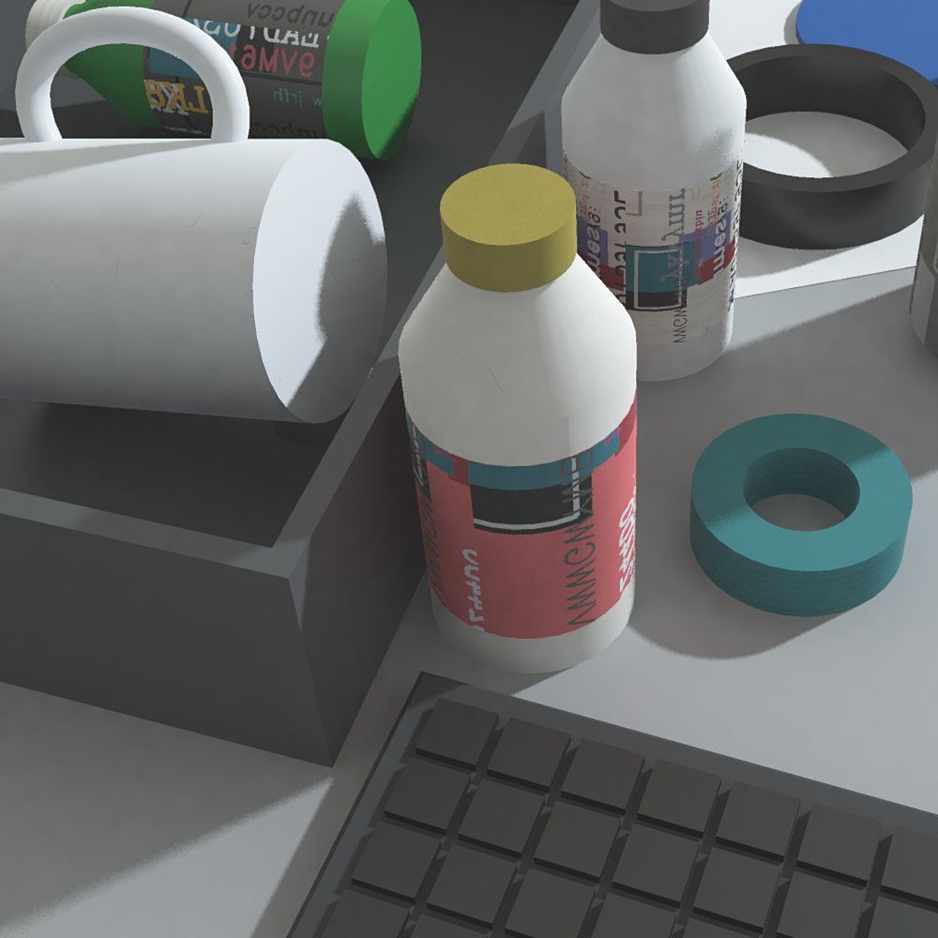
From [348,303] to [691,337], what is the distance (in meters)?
0.108

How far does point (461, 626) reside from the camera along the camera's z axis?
425 mm

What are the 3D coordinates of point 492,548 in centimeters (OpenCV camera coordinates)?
(0.6, 1.9, 39.3)

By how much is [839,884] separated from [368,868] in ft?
0.354

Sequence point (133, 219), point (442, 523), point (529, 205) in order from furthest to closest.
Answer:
point (133, 219)
point (442, 523)
point (529, 205)

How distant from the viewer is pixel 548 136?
49.1 centimetres

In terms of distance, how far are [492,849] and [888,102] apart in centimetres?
33.6

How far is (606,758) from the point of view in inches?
15.24

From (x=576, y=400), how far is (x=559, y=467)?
19 millimetres

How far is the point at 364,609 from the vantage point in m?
0.411

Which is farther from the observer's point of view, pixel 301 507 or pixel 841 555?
pixel 841 555

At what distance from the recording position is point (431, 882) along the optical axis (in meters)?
0.370

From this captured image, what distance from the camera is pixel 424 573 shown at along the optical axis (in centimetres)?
45.5

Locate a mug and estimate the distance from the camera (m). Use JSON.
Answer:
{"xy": [183, 251], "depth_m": 0.420}

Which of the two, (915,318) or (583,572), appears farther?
(915,318)

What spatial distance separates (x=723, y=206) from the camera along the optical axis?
46.5cm

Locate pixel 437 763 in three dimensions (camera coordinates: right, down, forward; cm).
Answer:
(-0.8, 7.2, 39.3)

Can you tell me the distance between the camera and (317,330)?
446mm
